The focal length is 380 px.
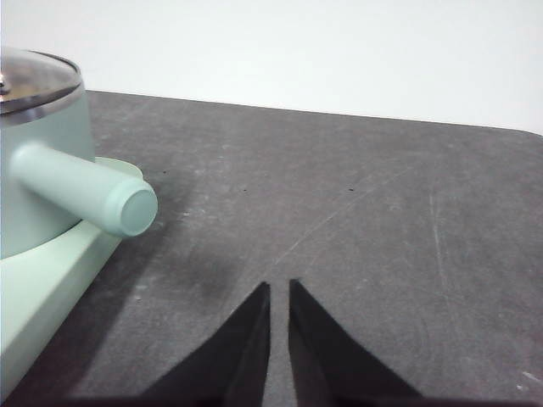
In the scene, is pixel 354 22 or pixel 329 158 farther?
pixel 354 22

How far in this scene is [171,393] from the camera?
67mm

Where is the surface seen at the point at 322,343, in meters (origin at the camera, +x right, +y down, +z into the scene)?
(0.010, 0.031, 0.083)

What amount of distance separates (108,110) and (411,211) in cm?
49.8

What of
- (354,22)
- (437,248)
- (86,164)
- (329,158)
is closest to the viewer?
(86,164)

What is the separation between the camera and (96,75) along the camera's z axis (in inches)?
27.72

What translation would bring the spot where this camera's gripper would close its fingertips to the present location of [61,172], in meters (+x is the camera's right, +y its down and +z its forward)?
(-0.116, -0.045, 0.082)

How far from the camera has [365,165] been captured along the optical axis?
1.707 ft

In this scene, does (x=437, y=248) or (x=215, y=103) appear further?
(x=215, y=103)

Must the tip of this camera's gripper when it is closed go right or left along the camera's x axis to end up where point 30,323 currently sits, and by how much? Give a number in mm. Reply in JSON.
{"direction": "left", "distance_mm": 129}

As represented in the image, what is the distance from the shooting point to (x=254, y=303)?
10.4cm

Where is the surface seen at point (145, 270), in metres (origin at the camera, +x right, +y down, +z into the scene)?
(-0.109, 0.056, 0.314)

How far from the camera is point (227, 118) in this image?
2.114 ft

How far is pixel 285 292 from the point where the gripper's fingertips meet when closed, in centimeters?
18.5

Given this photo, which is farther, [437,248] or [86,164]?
[437,248]

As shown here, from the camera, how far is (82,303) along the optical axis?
27.9 centimetres

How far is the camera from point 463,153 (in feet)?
1.932

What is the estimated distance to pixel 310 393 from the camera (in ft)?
0.285

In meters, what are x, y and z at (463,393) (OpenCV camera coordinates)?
(0.116, 0.120, 0.240)

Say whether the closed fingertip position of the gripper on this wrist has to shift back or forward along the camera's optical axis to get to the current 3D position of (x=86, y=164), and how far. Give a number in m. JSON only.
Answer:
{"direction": "forward", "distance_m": 0.083}

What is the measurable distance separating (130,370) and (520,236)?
0.386 metres

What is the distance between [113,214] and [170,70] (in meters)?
0.574

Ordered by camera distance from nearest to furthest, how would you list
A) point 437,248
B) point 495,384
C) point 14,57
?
1. point 495,384
2. point 14,57
3. point 437,248

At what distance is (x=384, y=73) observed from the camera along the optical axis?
67.0cm

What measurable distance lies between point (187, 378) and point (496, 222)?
1.417 ft

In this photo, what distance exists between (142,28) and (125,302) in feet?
1.774

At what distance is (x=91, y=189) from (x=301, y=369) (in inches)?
5.68
